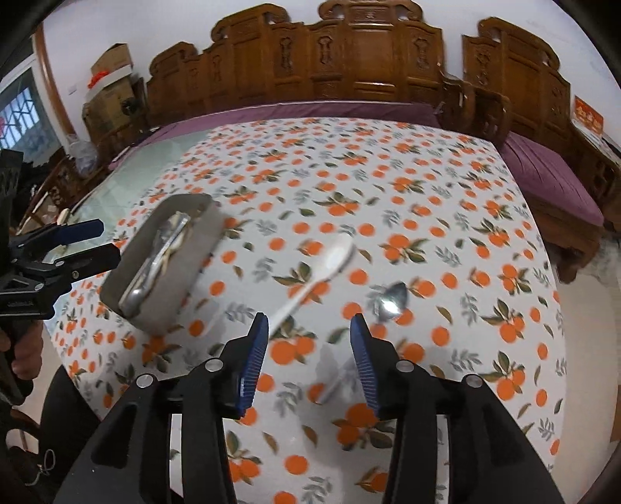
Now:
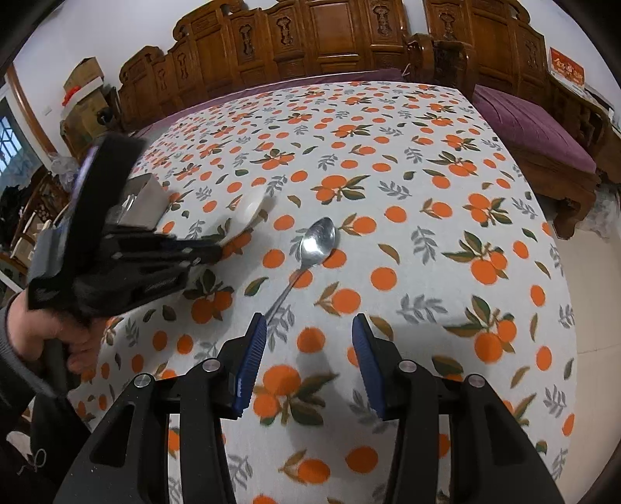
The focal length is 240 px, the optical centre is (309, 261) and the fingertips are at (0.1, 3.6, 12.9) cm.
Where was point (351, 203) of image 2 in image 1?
[415, 266]
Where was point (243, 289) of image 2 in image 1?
[325, 336]
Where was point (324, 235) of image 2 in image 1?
[401, 298]
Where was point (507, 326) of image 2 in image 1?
[519, 374]
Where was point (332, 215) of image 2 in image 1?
[402, 277]
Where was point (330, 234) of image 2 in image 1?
[404, 297]
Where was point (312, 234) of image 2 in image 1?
[392, 297]
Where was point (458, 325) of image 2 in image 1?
[488, 373]
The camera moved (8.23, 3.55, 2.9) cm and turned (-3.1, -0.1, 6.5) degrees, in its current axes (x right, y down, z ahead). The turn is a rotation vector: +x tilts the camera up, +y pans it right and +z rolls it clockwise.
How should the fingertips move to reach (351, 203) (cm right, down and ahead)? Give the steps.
Same point in image 1: (415, 266)
Lens distortion: too large to triangulate
Estimated depth: about 23.4 cm
Right of the camera: about 4.3 cm
Down from the camera: about -5.9 cm
Offset = (right, down, depth) - fingertips = (4.3, -5.9, 23.4) - (0.1, 3.6, 12.9) = (4.2, -9.5, 10.5) cm
Would closing now pinch that exact spot? no
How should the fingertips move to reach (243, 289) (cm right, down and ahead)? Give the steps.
Same point in image 1: (325, 336)
Lens distortion: small
Without the rotation = (325, 336) rotated by (3.1, 0.1, -6.5) degrees = (333, 320)
Disparity in x = 333 - 243 = 90 px
Pixels from centre = 333 - 309 = 24 px
Depth = (focal length * move right - pixels from centre * move ahead) / disparity = (240 * 8.23 - 24 * 2.9) / 90 = (1975.2 - 69.6) / 90 = 1905.6 / 90 = 21.2 cm
Right of the camera = (x - centre x) * depth / focal length = (243 - 309) * 21.2 / 240 = -5.8 cm
Down from the camera = (y - centre y) * depth / focal length = (289 - 261) * 21.2 / 240 = 2.5 cm
Offset = (right, down, depth) - fingertips = (-5.8, 2.5, 21.2) - (0.1, 3.6, 12.9) = (-5.9, -1.1, 8.3) cm
Would closing now pinch that exact spot? no
